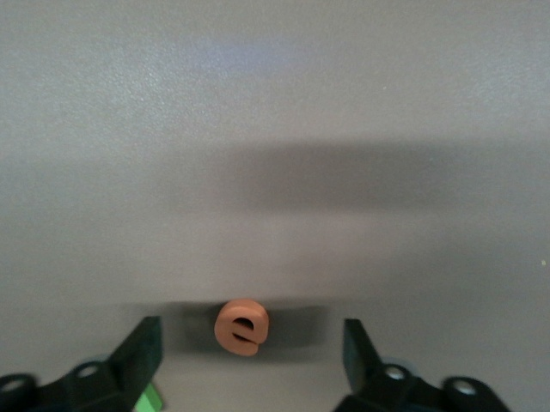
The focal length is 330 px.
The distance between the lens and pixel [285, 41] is 13.7 centimeters.
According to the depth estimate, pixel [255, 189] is 15.0 centimeters from the camera.
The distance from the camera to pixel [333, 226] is 15.3 centimeters.
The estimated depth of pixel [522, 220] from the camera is 15.1 centimeters.
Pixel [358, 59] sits 13.8 centimeters from the camera.
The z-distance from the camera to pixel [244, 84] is 14.1 centimeters.
